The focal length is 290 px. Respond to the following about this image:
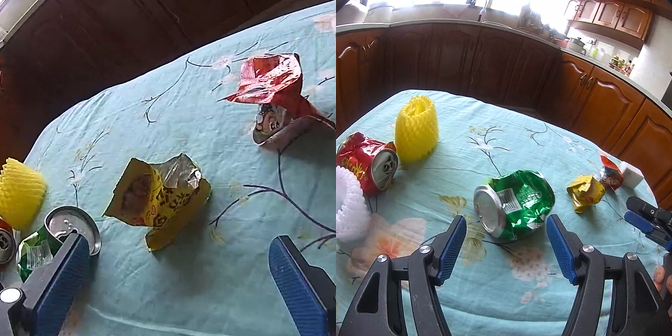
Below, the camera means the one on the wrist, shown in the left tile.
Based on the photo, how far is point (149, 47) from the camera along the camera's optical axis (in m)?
1.22

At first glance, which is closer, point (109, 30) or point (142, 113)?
point (142, 113)

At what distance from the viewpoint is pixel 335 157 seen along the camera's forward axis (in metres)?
0.14

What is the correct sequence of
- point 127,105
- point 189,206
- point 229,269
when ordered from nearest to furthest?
1. point 229,269
2. point 189,206
3. point 127,105

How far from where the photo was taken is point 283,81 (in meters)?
0.15

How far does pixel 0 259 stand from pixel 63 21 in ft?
3.61

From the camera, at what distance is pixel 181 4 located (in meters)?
1.10

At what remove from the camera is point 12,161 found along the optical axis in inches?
13.61

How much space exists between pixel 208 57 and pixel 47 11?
1085 mm

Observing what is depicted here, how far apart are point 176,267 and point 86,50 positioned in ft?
4.06

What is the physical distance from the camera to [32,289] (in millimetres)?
79

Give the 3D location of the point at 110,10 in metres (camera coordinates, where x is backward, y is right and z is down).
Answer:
(-1.080, -0.252, -0.674)

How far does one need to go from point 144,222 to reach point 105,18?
1181 mm

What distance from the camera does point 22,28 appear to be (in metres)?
1.05

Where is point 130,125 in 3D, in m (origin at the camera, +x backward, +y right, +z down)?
(-0.317, -0.042, -0.048)

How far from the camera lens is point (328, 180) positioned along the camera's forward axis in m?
0.14

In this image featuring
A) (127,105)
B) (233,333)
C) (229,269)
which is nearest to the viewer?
(233,333)

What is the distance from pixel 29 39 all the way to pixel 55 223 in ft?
3.98

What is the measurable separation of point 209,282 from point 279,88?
11.4cm

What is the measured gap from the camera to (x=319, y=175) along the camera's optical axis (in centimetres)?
14.3

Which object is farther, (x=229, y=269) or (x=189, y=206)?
(x=189, y=206)

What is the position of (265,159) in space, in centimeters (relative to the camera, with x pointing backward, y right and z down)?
(-17.5, 6.2, -0.5)
